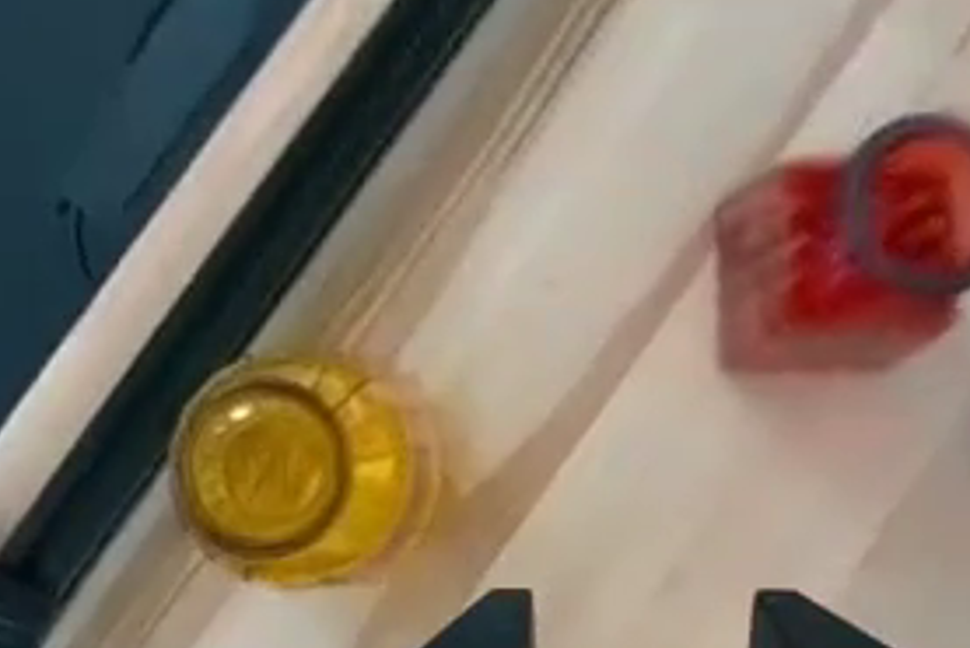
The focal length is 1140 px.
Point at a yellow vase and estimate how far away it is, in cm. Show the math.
Pixel: (302, 439)
Endpoints: (304, 359), (304, 583)
Span in pixels = 583 − 359 = 224 px
Physical span ≈ 4.6 cm
Depth = focal length × physical span / span in pixels = 1140 × 4.6 / 224 = 23.4 cm
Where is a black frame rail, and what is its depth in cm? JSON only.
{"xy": [316, 176], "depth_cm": 33.0}
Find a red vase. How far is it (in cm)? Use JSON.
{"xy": [863, 236], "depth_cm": 22.7}
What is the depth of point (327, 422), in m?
0.226
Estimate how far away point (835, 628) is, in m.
0.095
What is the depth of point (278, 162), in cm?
32.5
